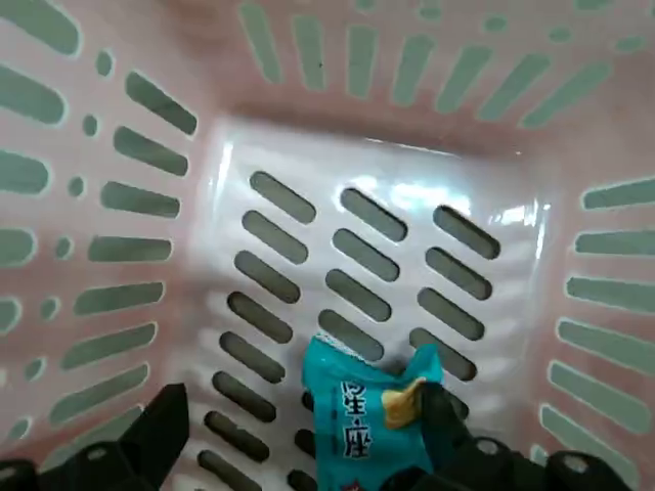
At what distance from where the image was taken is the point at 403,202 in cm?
17.5

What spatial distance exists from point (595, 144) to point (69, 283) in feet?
0.578

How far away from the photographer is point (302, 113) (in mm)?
170

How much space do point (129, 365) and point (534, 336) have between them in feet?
0.531

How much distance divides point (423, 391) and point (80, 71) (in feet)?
0.433

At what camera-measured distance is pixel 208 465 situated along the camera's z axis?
0.176 m

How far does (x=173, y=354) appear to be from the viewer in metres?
0.171

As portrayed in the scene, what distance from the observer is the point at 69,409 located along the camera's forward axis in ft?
0.373

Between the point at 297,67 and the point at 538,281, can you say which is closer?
the point at 297,67

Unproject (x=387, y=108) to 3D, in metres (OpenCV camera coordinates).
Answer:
(0.024, -0.056, 0.160)

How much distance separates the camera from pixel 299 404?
0.575 feet

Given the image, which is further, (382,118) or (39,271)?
(382,118)

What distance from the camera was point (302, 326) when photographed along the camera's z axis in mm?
175

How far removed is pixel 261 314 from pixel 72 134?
0.104 meters

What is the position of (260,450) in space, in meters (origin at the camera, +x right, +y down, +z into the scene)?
(-0.030, 0.091, 0.176)

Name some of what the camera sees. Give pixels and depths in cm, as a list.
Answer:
- teal packet [366, 413]: 15.3 cm

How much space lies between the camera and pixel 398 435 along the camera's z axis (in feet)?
0.499

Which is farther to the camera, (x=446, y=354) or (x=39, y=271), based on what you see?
(x=446, y=354)
